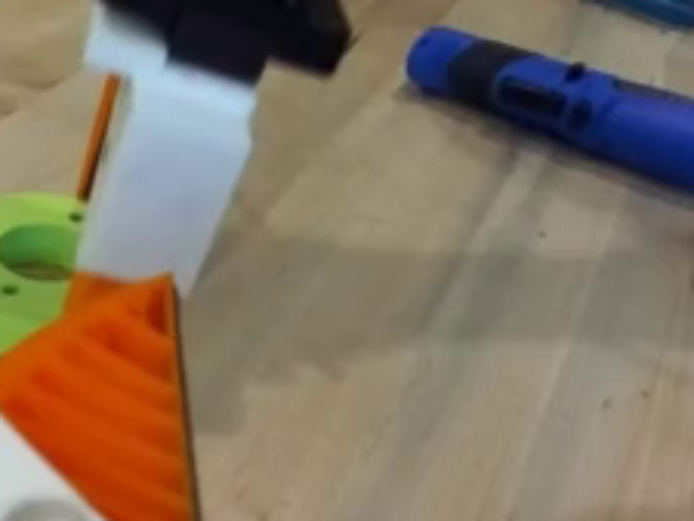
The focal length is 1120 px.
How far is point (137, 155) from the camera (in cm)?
29.7
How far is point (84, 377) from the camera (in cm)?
13.9
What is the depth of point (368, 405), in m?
0.430
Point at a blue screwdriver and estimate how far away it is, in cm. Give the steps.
Pixel: (603, 109)
Edge pixels: (592, 155), (616, 78)
Apparent span = √((616 − 592)² + (155 − 78)²) = 81 px
True span ≈ 4.3 cm
Distance from the camera = focal length × true span / apparent span = 1120 × 4.3 / 81 = 59.5 cm
